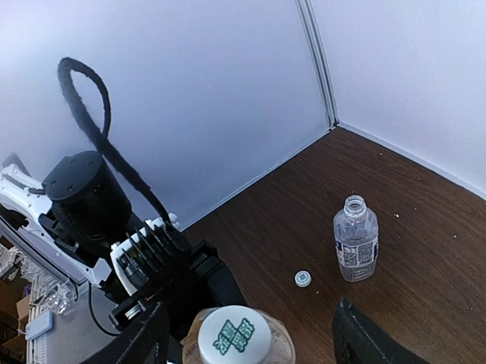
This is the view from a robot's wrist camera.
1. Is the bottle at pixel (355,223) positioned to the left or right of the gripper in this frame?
right
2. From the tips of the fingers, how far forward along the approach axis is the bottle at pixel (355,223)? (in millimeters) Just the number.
216
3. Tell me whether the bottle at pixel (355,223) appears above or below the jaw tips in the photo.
Above
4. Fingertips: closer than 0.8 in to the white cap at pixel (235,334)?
Yep
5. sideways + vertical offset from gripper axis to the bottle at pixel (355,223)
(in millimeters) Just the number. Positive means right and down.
146, 99
